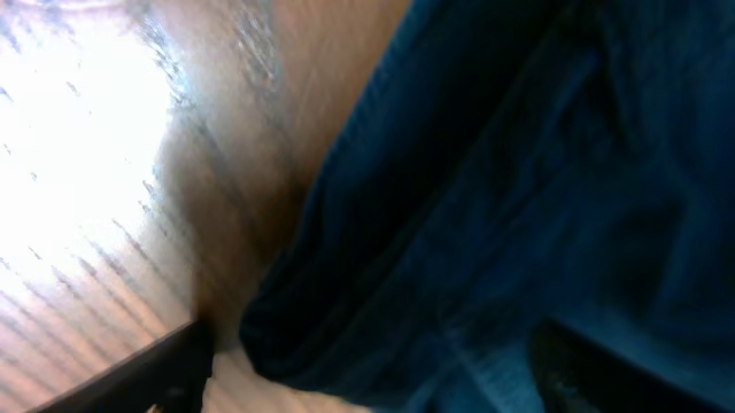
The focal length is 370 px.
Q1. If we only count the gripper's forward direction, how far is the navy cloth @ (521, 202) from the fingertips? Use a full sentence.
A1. The approach depth from the fingertips to the navy cloth @ (521, 202) is about 0.8 cm.

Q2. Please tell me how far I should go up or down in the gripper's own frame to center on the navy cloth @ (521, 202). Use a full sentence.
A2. For the arm to point straight at the navy cloth @ (521, 202), its up/down shift in the tool frame is 3.5 cm up.

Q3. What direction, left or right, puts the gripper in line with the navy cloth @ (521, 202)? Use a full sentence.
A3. Compared with the jaws, the navy cloth @ (521, 202) is off to the right.

